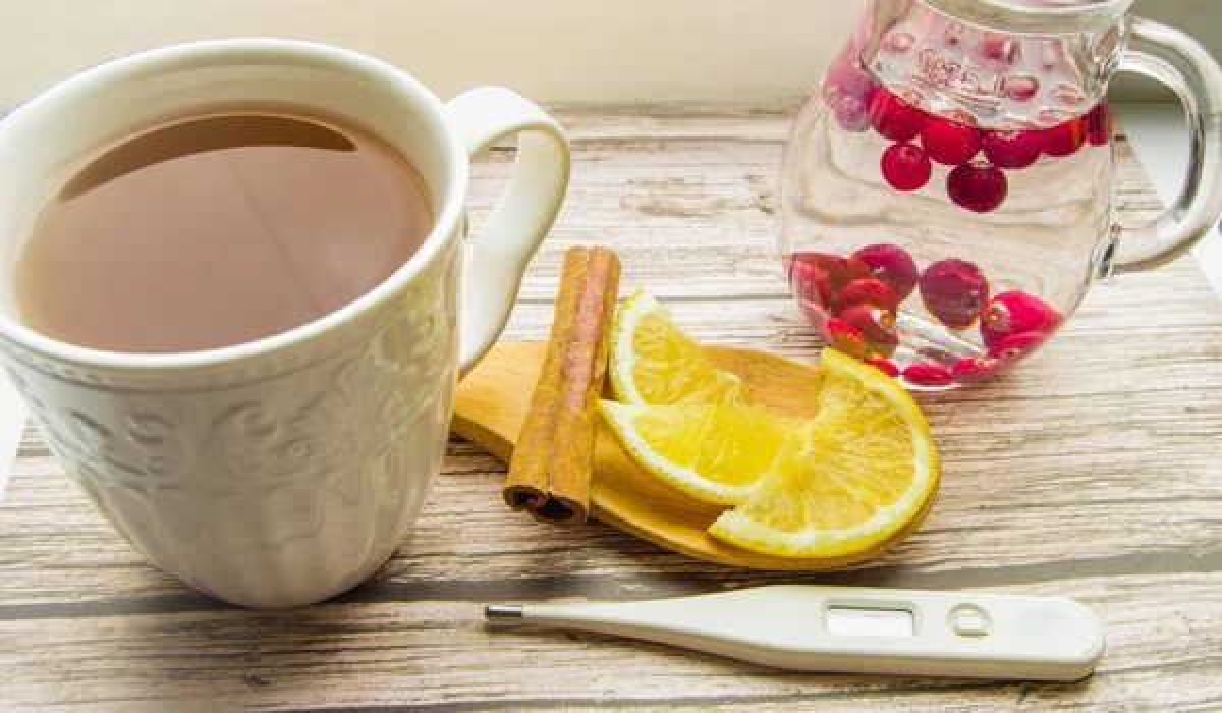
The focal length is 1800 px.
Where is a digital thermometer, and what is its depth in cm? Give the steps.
Location: (858, 628)
Opposite edges: (485, 610), (1102, 640)
Apparent size = sqrt((1102 - 485)^2 + (640 - 610)^2) = 618 px
Actual size ≈ 12.1 cm
Distance from the camera = focal length * actual size / apparent size = 1800 * 12.1 / 618 = 35.2 cm
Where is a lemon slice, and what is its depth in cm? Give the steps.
Location: (842, 473)
Opposite edges: (764, 553), (911, 398)
Apparent size = sqrt((911 - 764)^2 + (553 - 398)^2) = 214 px
Actual size ≈ 4.4 cm
Distance from the camera = focal length * actual size / apparent size = 1800 * 4.4 / 214 = 37.0 cm
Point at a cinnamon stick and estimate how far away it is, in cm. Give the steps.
Location: (567, 396)
Opposite edges: (542, 520), (595, 249)
Apparent size = sqrt((595 - 542)^2 + (520 - 249)^2) = 276 px
Actual size ≈ 5.9 cm
Distance from the camera = focal length * actual size / apparent size = 1800 * 5.9 / 276 = 38.5 cm
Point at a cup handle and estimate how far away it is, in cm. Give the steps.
Location: (508, 210)
Opposite edges: (465, 375), (520, 94)
Apparent size = sqrt((520 - 465)^2 + (375 - 94)^2) = 286 px
Actual size ≈ 5.8 cm
Distance from the camera = focal length * actual size / apparent size = 1800 * 5.8 / 286 = 36.5 cm
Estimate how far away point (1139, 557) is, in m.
0.381
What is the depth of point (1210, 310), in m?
0.441
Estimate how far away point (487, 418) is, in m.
0.394
